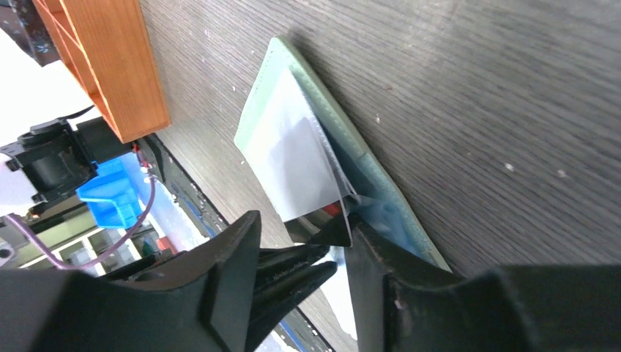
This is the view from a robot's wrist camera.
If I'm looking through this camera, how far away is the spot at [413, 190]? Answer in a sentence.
Looking through the camera, the spot at [413, 190] is about 116 mm away.
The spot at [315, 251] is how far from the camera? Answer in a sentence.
In this image, the depth of the spot at [315, 251] is roughly 162 mm.
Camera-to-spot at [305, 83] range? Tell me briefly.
The spot at [305, 83] sits 124 mm from the camera.
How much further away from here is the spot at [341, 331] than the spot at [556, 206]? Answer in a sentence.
The distance from the camera to the spot at [341, 331] exceeds that to the spot at [556, 206] by 148 mm.
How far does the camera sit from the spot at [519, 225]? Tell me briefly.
The depth of the spot at [519, 225] is 91 mm.
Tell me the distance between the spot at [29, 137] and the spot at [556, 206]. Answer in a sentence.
Between the spot at [29, 137] and the spot at [556, 206], the distance is 497 mm.
